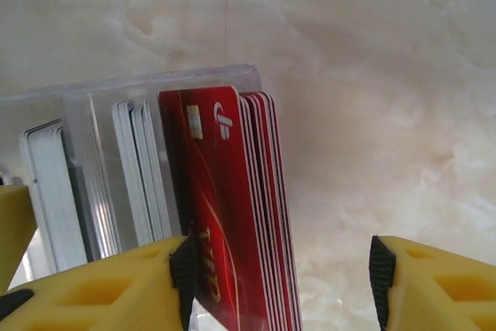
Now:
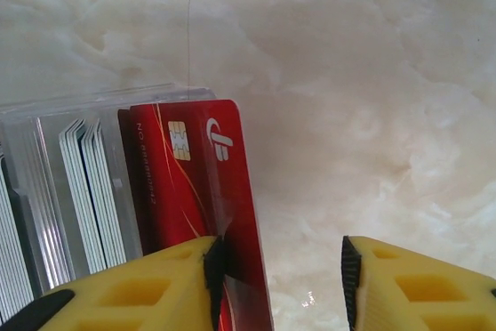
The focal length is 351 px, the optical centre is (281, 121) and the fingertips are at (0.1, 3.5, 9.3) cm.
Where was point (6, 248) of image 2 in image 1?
[64, 212]
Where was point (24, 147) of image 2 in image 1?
[79, 123]
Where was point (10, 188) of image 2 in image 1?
[68, 158]
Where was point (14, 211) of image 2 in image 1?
[71, 179]
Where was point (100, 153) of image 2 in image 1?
[149, 125]
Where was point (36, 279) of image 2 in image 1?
[88, 246]
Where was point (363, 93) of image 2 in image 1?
[405, 79]
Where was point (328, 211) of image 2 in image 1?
[366, 198]
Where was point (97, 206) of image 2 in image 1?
[145, 177]
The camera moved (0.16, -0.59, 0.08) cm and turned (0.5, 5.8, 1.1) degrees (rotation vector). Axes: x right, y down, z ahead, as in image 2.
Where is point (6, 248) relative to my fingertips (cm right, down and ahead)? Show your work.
Match in image 1: (64, 212)
Lens distortion: small
Without the rotation = (64, 212) rotated by (-0.5, -5.8, -1.1) degrees = (13, 227)
Disparity in y = 227 - 248 = -21 px
Pixels from centre = 227 - 121 = 106 px
Depth = (focal length * move down - pixels from centre * move ahead) / disparity = (351 * (-0.59) - 106 * 0.08) / (-21) = (-207.09 - 8.48) / (-21) = -215.57 / (-21) = 10.3 cm
Right of the camera ≈ -8.2 cm
Down from the camera ≈ 3.8 cm
Offset = (right, down, depth) - fingertips = (-8.2, 3.8, 10.3) - (0.1, 3.5, 9.3) = (-8.3, 0.3, 1.0) cm
If I closed now, would that point be between the fingertips? no
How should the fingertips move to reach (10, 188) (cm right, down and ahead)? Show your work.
Match in image 1: (68, 158)
Lens distortion: small
Without the rotation = (68, 158) rotated by (-0.5, -5.8, -1.1) degrees = (17, 169)
Disparity in y = 169 - 188 = -19 px
Pixels from centre = 169 - 121 = 48 px
Depth = (focal length * move down - pixels from centre * move ahead) / disparity = (351 * (-0.59) - 48 * 0.08) / (-19) = (-207.09 - 3.84) / (-19) = -210.93 / (-19) = 11.1 cm
Right of the camera = (x - centre x) * depth / focal length = (10 - 281) * 11.1 / 351 = -8.6 cm
Down from the camera = (y - centre y) * depth / focal length = (188 - 121) * 11.1 / 351 = 2.1 cm
Offset = (right, down, depth) - fingertips = (-8.6, 2.1, 11.1) - (0.1, 3.5, 9.3) = (-8.7, -1.4, 1.8) cm
If I closed now, would that point be between the fingertips? no
